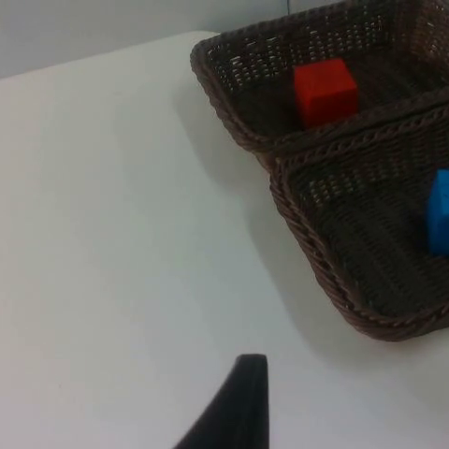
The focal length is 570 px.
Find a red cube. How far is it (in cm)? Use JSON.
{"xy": [325, 90], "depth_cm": 53.9}
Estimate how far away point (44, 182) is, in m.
0.57
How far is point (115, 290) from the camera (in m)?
0.49
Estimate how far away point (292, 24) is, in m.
0.61
